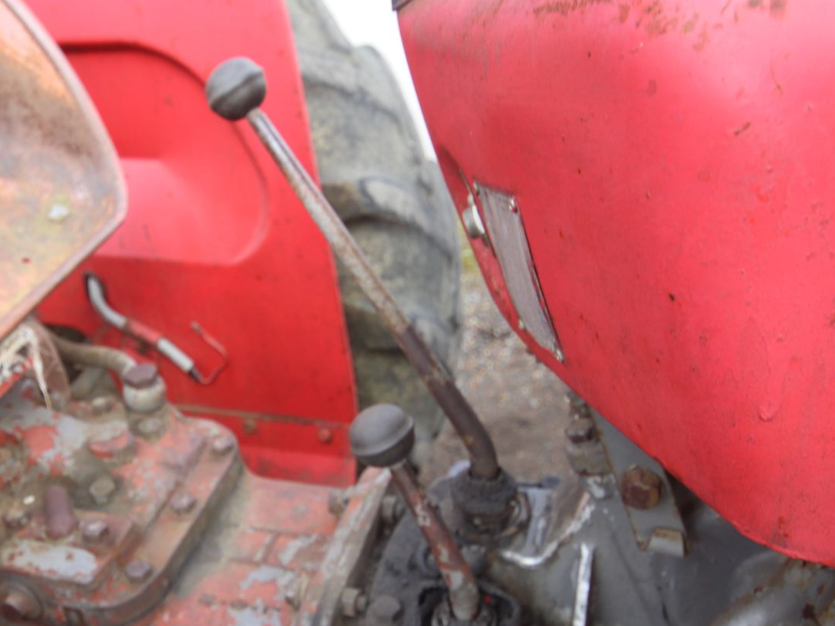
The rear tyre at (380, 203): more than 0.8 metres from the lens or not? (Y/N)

Y

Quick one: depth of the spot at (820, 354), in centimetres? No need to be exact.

56 centimetres

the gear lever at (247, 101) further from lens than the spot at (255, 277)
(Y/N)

N

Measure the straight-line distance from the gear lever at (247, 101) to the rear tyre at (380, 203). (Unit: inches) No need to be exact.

18 inches

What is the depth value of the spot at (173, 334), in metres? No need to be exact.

1.51 metres

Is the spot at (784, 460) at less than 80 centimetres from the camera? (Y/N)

Y

